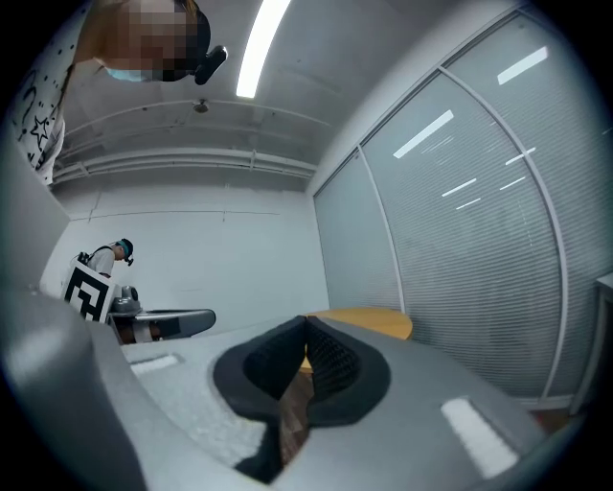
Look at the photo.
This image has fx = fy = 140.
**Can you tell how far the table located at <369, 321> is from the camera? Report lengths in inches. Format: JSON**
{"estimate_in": 33.9}

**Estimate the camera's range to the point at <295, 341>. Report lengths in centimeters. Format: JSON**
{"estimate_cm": 9.6}

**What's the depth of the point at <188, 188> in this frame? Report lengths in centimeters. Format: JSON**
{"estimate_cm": 181.0}

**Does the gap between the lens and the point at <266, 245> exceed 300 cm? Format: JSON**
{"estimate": false}

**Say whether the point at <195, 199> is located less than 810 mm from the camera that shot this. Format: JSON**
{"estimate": false}

